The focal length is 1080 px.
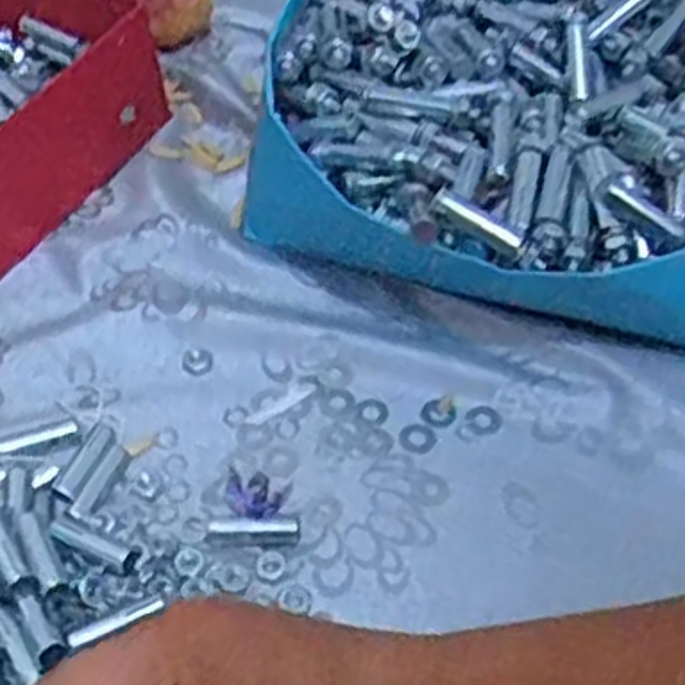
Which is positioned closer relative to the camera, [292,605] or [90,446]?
[292,605]

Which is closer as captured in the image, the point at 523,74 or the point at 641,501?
the point at 641,501

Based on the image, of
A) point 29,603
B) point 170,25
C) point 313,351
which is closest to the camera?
point 29,603

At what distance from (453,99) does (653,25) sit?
12.4 centimetres

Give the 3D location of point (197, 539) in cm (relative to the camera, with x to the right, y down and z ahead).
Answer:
(-6.2, 8.4, 45.8)

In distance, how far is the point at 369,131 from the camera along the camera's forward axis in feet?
1.664

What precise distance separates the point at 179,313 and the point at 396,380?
117 millimetres

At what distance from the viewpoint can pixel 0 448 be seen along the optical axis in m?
0.490

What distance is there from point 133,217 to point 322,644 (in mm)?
337

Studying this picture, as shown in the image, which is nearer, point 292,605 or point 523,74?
point 292,605

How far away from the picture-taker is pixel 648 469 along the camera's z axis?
47.4 centimetres

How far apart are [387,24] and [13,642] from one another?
0.322 meters

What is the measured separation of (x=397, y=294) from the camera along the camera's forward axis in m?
0.555

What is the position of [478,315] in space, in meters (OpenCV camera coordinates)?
(0.067, -0.013, 0.534)

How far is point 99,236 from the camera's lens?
59.2 cm

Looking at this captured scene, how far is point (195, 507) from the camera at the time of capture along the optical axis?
47.2 centimetres

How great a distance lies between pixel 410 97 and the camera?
502mm

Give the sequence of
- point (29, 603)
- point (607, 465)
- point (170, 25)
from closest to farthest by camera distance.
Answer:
point (29, 603) < point (607, 465) < point (170, 25)

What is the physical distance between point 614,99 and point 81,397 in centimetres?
29.4

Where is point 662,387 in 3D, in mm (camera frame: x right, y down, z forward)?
(148, 21, 497)

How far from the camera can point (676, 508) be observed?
46.0cm

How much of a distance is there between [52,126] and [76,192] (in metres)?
0.045

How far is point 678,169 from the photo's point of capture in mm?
474
